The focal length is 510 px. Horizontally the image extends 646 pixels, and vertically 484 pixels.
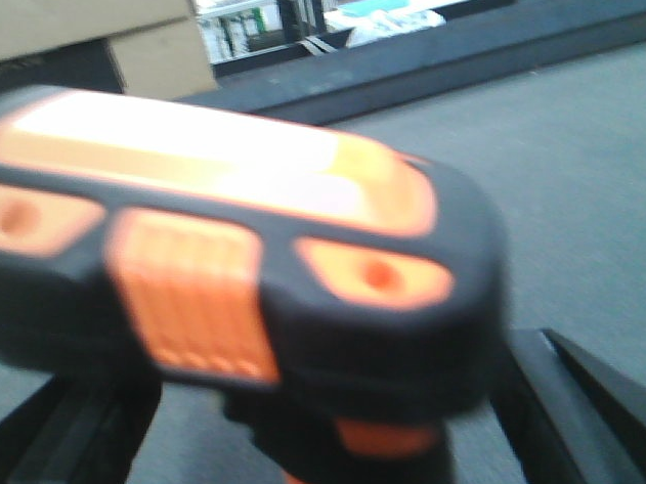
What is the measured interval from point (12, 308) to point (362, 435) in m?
0.053

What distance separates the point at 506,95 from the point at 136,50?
45.7 centimetres

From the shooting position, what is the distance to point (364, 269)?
0.222 ft

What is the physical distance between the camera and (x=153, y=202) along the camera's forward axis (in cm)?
7.2

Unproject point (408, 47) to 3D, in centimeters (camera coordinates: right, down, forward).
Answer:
(11.0, -24.8, 64.8)

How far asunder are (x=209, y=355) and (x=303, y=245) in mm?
22

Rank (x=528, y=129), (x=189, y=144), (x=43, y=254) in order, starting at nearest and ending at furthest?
(x=43, y=254) → (x=189, y=144) → (x=528, y=129)

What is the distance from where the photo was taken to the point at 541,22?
65.2cm

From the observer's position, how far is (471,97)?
25.31 inches

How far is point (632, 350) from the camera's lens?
0.248m

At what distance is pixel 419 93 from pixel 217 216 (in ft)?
2.141

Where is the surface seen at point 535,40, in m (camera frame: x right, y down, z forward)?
(0.277, -0.263, 0.664)

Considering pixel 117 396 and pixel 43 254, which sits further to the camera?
pixel 117 396

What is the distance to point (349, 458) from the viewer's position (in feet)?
0.284

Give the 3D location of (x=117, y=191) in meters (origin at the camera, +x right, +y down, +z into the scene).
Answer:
(-0.029, -0.007, 0.071)

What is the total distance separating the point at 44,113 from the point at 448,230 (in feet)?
0.237

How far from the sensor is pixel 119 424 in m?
0.091

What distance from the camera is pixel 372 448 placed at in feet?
0.268

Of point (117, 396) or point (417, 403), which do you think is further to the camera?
point (117, 396)

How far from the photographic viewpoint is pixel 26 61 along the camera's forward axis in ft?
1.991

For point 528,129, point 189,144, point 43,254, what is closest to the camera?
point 43,254

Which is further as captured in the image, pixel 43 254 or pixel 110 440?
pixel 110 440

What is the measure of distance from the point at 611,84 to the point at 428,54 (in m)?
0.214
